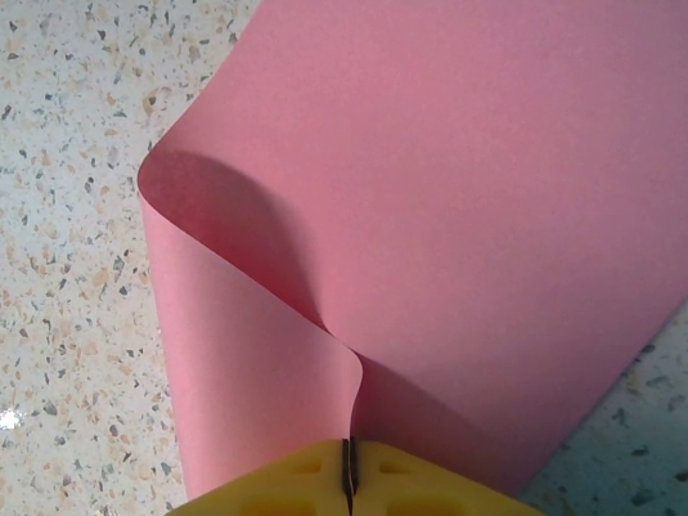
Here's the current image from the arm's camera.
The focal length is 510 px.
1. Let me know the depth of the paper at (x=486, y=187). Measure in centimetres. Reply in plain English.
The depth of the paper at (x=486, y=187) is 8.7 centimetres.
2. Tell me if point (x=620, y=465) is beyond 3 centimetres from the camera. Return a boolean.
True
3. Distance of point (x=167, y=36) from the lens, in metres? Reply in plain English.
The distance between the lens and point (x=167, y=36) is 0.114 metres.
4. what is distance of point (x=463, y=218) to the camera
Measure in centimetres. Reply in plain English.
In this image, the depth of point (x=463, y=218) is roughly 8.8 centimetres.
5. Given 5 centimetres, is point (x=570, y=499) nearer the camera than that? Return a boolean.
False
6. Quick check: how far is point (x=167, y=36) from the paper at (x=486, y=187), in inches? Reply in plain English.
The Euclidean distance from point (x=167, y=36) to the paper at (x=486, y=187) measures 3.1 inches.
